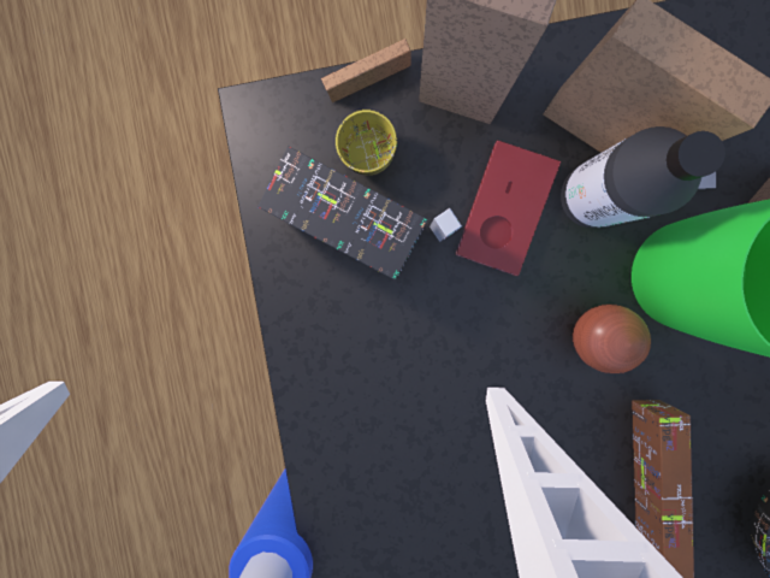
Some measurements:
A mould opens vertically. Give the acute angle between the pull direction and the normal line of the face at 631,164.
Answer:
56 deg.
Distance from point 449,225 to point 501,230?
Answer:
9.2 cm.
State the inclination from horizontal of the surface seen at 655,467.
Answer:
89 deg.
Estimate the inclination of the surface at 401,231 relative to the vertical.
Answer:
90 deg.
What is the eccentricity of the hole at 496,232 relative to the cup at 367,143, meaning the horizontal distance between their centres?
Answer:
15.7 cm.
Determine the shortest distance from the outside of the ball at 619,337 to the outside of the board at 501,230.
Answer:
7.3 cm.
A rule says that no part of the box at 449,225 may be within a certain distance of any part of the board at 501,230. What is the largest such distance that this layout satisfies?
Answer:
1.0 cm.
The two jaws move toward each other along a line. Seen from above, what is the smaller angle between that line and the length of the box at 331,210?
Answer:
28 deg.
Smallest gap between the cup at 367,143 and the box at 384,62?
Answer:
3.7 cm.
